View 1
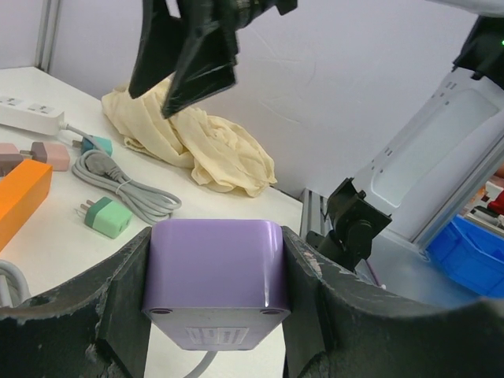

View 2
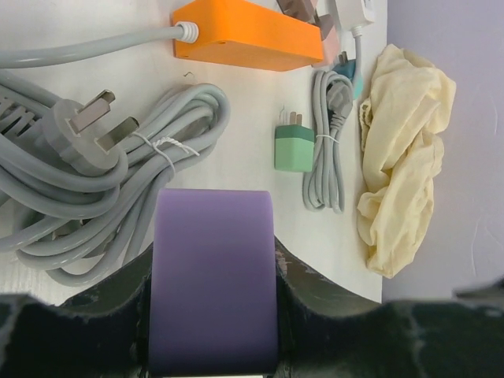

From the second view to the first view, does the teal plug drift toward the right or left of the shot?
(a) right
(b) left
(b)
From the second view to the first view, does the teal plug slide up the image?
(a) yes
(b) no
(b)
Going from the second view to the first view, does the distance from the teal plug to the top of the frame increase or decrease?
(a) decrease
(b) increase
(b)
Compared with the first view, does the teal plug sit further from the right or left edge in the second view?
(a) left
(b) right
(a)
